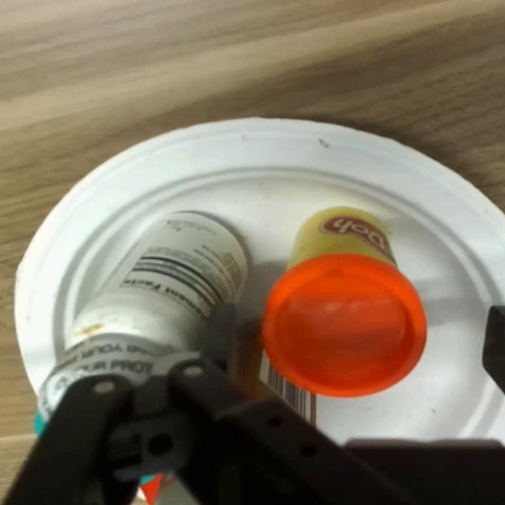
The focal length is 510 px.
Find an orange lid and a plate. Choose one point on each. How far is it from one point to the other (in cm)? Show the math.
Orange lid: at (344, 325), depth ≈ 16.1 cm
Plate: at (256, 170), depth ≈ 17.3 cm
Offset in the image plane ≈ 5.7 cm
Depth offset = 17.3 - 16.1 = 1.2 cm
Straight-line distance = √(offset in the image plane² + depth offset²) = √(5.7² + 1.2²) = 5.8 cm
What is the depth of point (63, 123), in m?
0.193
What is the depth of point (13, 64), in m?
0.184
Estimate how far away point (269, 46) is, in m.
0.173
